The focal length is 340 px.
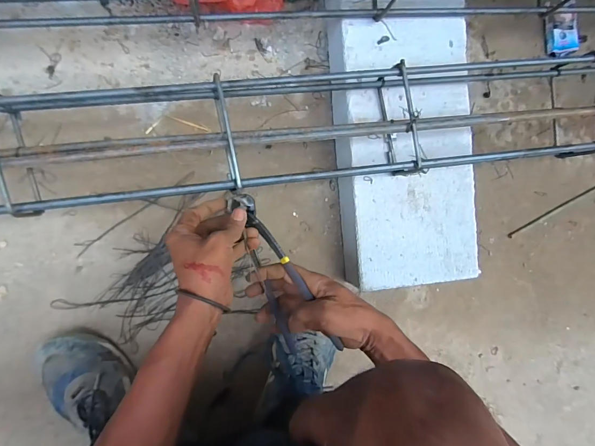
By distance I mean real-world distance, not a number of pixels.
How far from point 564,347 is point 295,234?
0.560 metres

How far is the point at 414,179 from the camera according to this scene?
0.524 metres

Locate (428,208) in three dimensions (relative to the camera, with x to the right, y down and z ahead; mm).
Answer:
(200, -23, 530)

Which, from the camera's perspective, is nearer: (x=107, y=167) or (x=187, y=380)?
(x=187, y=380)

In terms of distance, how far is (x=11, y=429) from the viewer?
19.87 inches

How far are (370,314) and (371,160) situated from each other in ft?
0.775

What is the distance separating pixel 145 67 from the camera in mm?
529

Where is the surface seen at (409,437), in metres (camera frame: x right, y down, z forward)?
(0.054, 0.105, 0.169)

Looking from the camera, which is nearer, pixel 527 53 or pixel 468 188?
pixel 468 188

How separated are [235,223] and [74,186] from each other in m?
0.308

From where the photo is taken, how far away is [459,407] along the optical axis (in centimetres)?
18.6

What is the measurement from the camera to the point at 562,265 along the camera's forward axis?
0.658 meters

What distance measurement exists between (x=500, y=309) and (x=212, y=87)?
24.29 inches

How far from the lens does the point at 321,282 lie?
1.311ft

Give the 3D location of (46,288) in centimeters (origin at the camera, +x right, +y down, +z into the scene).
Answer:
(-37.6, 9.9, 50.9)

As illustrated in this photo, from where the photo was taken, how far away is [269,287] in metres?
0.434

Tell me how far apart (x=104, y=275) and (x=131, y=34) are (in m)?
0.370

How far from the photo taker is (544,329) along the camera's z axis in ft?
2.157

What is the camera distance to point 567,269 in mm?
659

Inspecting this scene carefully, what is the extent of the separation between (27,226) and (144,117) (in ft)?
0.771

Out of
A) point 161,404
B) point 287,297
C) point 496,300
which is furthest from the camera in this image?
point 496,300

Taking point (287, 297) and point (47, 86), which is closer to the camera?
point (287, 297)

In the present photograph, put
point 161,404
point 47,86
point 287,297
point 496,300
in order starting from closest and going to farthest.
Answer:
point 161,404 → point 287,297 → point 47,86 → point 496,300
